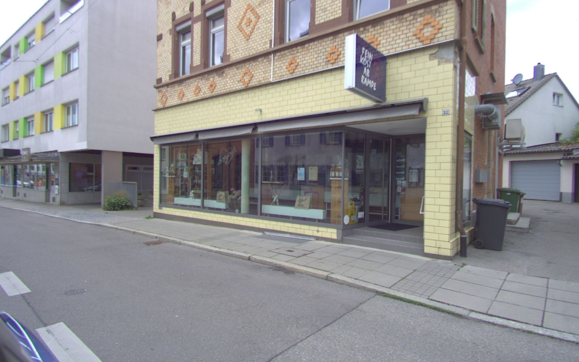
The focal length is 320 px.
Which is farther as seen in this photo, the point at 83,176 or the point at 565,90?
the point at 565,90

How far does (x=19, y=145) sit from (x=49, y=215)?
45.9ft

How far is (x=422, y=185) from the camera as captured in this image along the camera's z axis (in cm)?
843

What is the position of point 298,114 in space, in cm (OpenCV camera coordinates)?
(22, -155, 761)

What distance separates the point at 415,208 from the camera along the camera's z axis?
8.51m

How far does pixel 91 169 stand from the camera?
2061cm

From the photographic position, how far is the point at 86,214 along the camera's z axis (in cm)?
1425

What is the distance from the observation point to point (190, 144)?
11.2 m

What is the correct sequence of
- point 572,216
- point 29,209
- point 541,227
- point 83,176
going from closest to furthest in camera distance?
point 541,227
point 572,216
point 29,209
point 83,176

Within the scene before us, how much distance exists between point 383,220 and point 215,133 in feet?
17.5

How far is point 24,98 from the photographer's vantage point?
2293 centimetres

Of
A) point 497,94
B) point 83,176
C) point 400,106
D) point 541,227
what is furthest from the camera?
point 83,176

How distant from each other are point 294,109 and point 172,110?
17.9 feet

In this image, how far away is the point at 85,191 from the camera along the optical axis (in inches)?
791

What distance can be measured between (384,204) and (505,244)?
3.09 metres

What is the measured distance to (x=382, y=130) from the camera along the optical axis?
26.0 ft

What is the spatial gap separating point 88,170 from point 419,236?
67.4 ft

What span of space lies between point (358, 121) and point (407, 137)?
253 centimetres

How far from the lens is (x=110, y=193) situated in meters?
17.4

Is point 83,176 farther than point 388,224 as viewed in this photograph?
Yes

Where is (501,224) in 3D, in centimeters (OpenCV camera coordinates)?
(433, 85, 666)

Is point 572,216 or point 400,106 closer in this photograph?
point 400,106

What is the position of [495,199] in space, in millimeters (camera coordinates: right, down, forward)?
(4258, 360, 6720)
